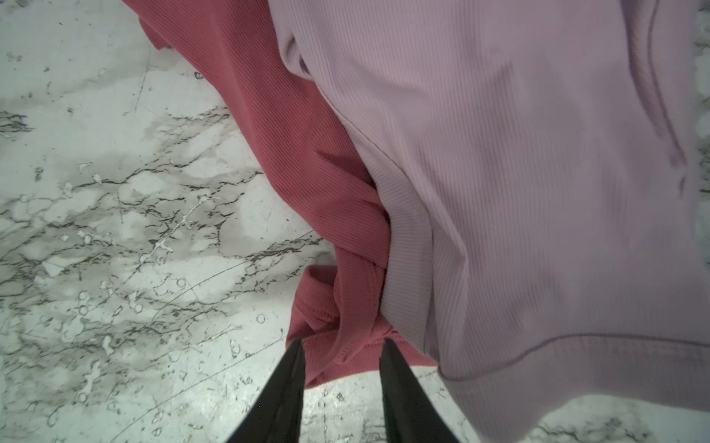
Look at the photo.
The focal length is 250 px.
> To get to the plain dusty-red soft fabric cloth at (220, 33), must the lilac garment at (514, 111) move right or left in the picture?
Left.
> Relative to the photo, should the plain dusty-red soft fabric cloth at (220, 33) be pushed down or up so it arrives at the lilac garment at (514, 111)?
Down.
